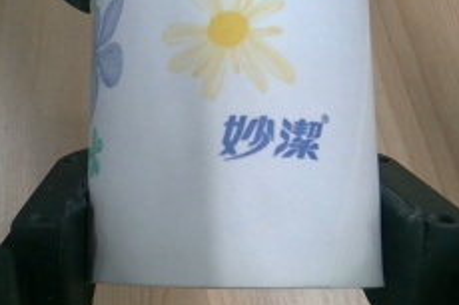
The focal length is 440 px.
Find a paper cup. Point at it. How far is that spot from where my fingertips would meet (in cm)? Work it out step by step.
Where the fingertips would meet: pixel (217, 178), depth ≈ 11.2 cm
Paper cup: pixel (234, 94), depth ≈ 6.5 cm
Forward = object depth - fingertip depth = 6.5 - 11.2 = -4.7 cm
Right of the fingertips ≈ -0.1 cm
Down from the fingertips ≈ -1.5 cm
Straight-line distance = √(forward² + right² + down²) = √((-4.7)² + (-0.1)² + (-1.5)²) = 4.9 cm
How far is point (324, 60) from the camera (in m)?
0.066
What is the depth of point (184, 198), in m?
0.065
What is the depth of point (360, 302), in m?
0.179
